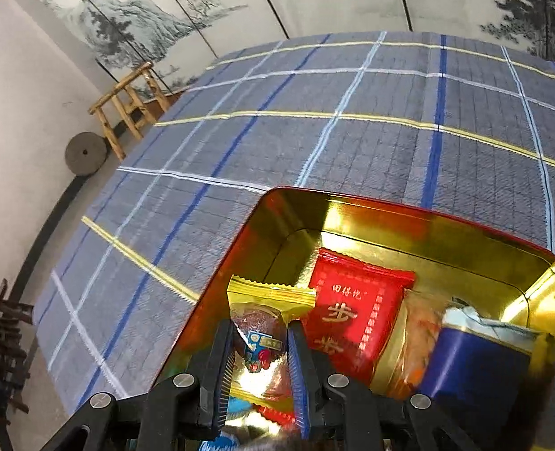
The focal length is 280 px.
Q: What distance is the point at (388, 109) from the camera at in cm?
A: 24.2
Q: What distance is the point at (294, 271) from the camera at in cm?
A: 18.3
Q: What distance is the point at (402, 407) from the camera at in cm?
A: 6.3
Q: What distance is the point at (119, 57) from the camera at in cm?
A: 140.2
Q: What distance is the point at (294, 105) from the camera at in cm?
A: 30.5
